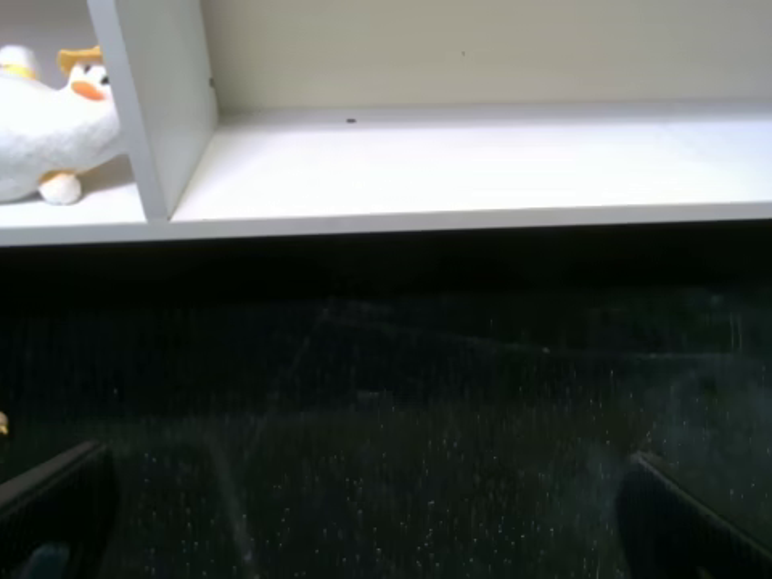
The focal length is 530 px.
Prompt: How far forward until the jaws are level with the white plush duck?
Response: approx. 216 millimetres

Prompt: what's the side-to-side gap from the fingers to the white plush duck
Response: left 195 millimetres

